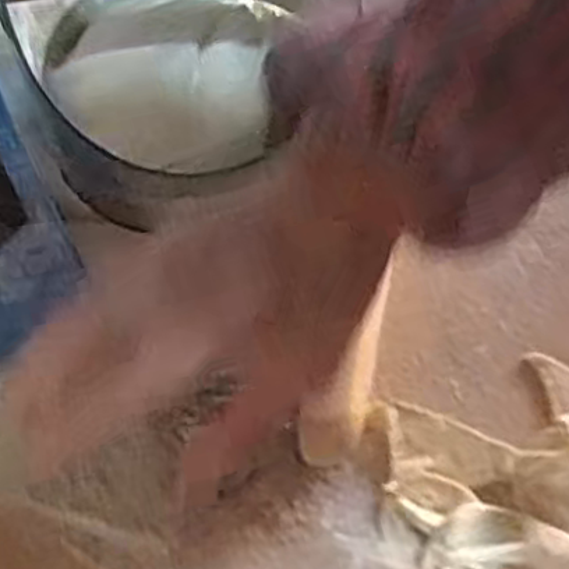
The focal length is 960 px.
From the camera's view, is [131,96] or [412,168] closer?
[412,168]

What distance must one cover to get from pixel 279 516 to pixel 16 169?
186mm

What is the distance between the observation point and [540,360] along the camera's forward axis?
45.5cm

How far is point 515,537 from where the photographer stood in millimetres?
398

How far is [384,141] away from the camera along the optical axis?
31.0 cm

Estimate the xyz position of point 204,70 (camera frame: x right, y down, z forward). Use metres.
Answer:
(-0.045, -0.119, 0.529)

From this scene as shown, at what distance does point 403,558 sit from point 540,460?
7.1 centimetres

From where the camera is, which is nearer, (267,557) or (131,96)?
(267,557)

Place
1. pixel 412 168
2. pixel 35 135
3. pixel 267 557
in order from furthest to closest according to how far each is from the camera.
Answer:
pixel 35 135
pixel 267 557
pixel 412 168

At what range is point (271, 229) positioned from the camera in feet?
1.058

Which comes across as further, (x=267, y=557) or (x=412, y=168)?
(x=267, y=557)

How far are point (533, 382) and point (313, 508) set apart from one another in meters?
0.117

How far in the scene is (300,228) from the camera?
32.2 cm

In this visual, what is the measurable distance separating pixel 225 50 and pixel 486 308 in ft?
0.674

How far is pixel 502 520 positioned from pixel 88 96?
0.974 feet

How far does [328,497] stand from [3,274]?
170 millimetres

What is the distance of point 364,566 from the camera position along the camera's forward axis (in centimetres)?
41.0

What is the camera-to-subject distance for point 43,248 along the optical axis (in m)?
0.420

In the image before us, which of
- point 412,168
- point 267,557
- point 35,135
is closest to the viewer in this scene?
point 412,168

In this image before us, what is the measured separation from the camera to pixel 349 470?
43.3cm

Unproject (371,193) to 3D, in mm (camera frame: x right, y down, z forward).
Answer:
(29, -30, 317)

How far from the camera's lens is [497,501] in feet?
1.362

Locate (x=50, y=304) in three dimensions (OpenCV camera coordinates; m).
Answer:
(-0.106, 0.009, 0.439)
